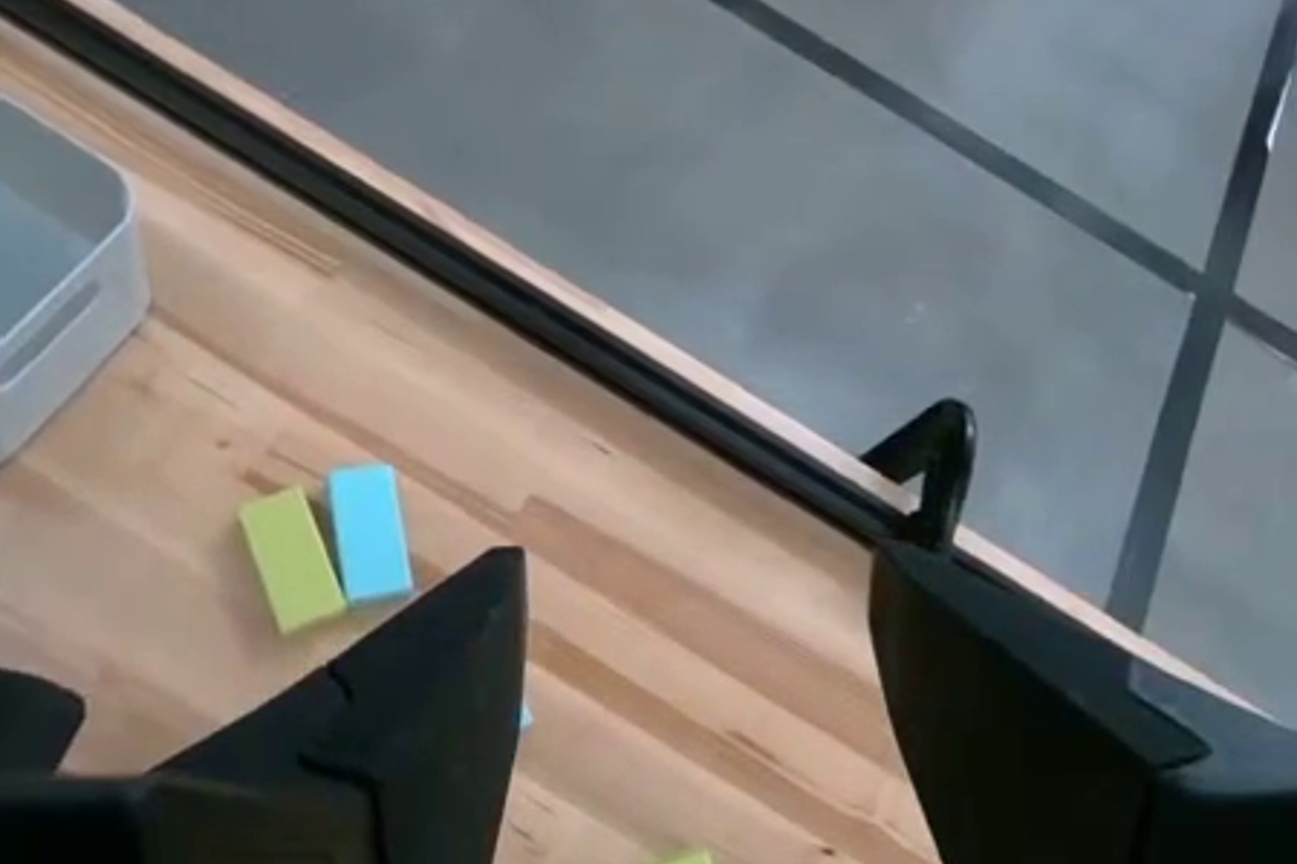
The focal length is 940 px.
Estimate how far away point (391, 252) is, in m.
0.497
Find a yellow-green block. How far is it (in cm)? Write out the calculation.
Position in the image: (287, 544)
Endpoints: (269, 498), (314, 620)
Apparent span = √((314 − 269)² + (620 − 498)²) = 130 px
Real span ≈ 5.9 cm
Distance from the camera = focal length × real span ÷ apparent span = 940 × 5.9 ÷ 130 = 42.7 cm
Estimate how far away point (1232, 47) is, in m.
2.190
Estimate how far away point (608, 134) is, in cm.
166.0
